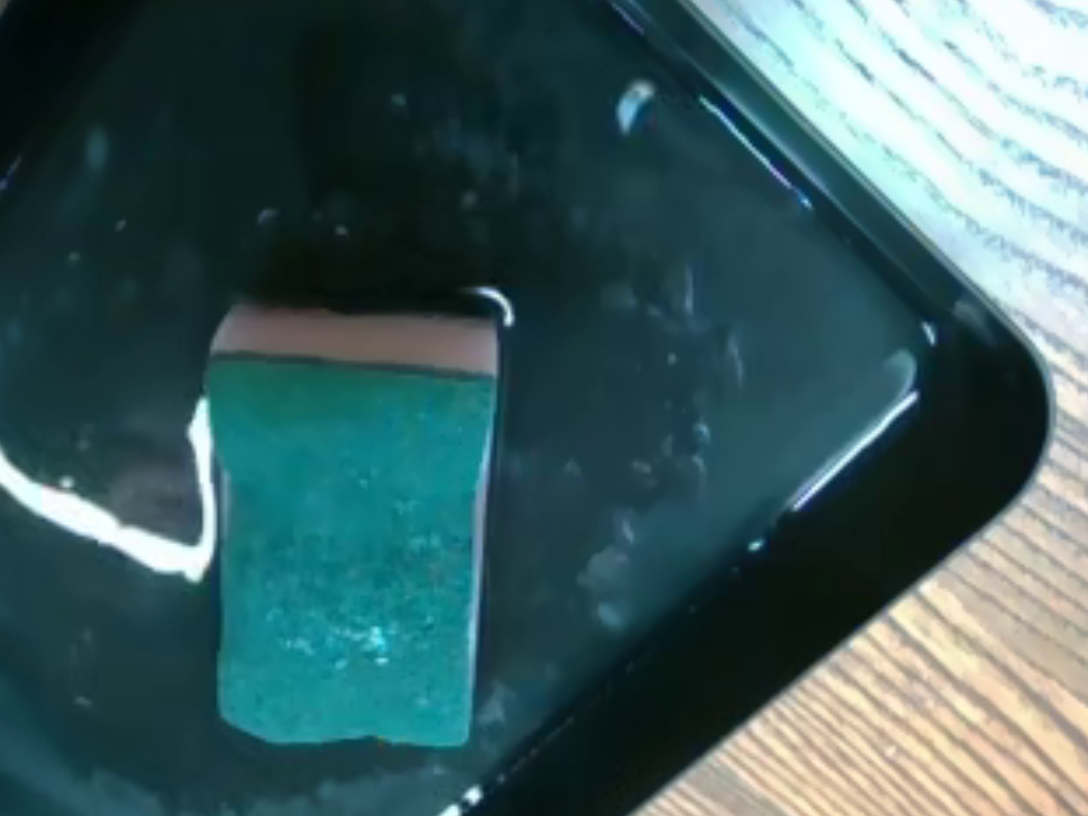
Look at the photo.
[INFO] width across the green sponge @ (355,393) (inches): 2.0
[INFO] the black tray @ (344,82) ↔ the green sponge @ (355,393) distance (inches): 2.3
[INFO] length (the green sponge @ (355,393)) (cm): 9.1
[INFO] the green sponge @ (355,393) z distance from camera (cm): 21.2
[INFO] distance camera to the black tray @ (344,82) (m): 0.213
